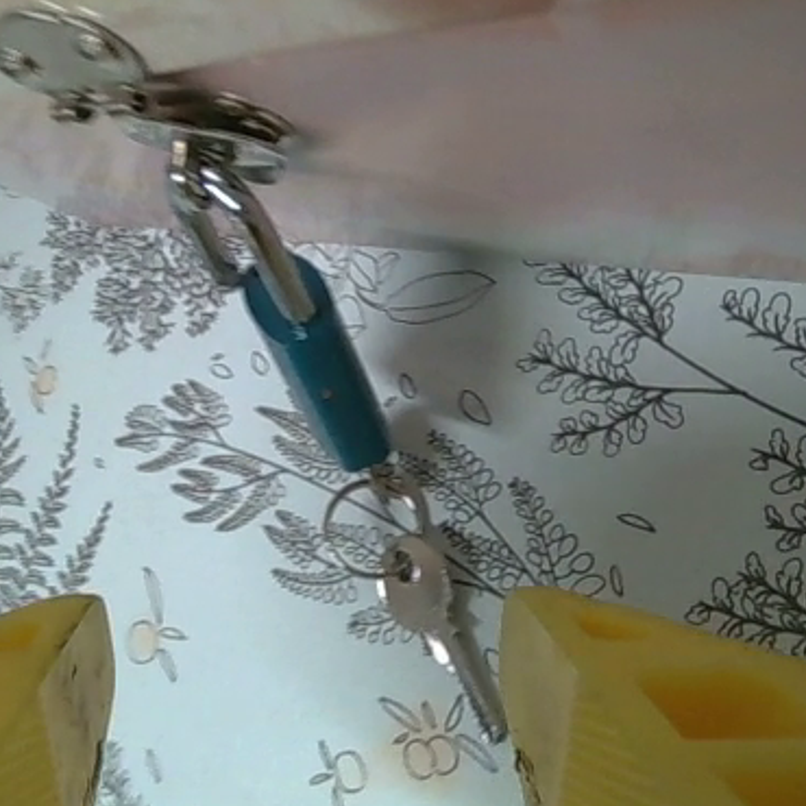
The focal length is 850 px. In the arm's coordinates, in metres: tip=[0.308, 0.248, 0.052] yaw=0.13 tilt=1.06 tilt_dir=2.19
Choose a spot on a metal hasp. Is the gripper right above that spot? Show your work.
Metal hasp: at (127, 90)
Where the gripper would land: (478, 644)
Gap right in the picture ≈ 0.003 m
Gap up in the picture ≈ 0.053 m
Picture right, in the arm's axes = (cos(yaw), sin(yaw)) = (cos(0.13), sin(0.13)) = (0.992, 0.130)
Picture up, in the arm's axes = (-sin(yaw), cos(yaw)) = (-0.130, 0.992)
Move = gap right × picture right + gap up × picture up = 0.003 × (0.992, 0.130) + 0.053 × (-0.130, 0.992) = (-0.004, 0.053) m
Goal = tip + move = (0.308, 0.248) + (-0.004, 0.053) = (0.304, 0.301) m
Length of the move = √((-0.004)² + 0.053²) = 0.053 m
Lined up (within 0.02 m)? 0.053 ≥ 0.02, so no
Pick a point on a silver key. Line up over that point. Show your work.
Silver key: at (441, 630)
Where the gripper would land: (478, 644)
Gap right in the picture ≈ -0.006 m
Gap up in the picture ≈ 0.003 m
Picture right, in the arm's axes = (cos(yaw), sin(yaw)) = (cos(0.13), sin(0.13)) = (0.992, 0.130)
Picture up, in the arm's axes = (-sin(yaw), cos(yaw)) = (-0.130, 0.992)
Move = gap right × picture right + gap up × picture up = -0.006 × (0.992, 0.130) + 0.003 × (-0.130, 0.992) = (-0.006, 0.002) m
Goal = tip + move = (0.308, 0.248) + (-0.006, 0.002) = (0.302, 0.250) m
Length of the move = √((-0.006)² + 0.002²) = 0.006 m
Lined up before the move (within 0.02 m)? 0.006 < 0.02, so yes
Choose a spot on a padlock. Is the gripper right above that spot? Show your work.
Padlock: at (301, 360)
Where the gripper would land: (478, 644)
Gap right in the picture ≈ -0.004 m
Gap up in the picture ≈ 0.035 m
Picture right, in the arm's axes = (cos(yaw), sin(yaw)) = (cos(0.13), sin(0.13)) = (0.992, 0.130)
Picture up, in the arm's axes = (-sin(yaw), cos(yaw)) = (-0.130, 0.992)
Move = gap right × picture right + gap up × picture up = -0.004 × (0.992, 0.130) + 0.035 × (-0.130, 0.992) = (-0.009, 0.034) m
Goal = tip + move = (0.308, 0.248) + (-0.009, 0.034) = (0.299, 0.282) m
Length of the move = √((-0.009)² + 0.034²) = 0.035 m
Lined up (within 0.02 m)? 0.035 ≥ 0.02, so no
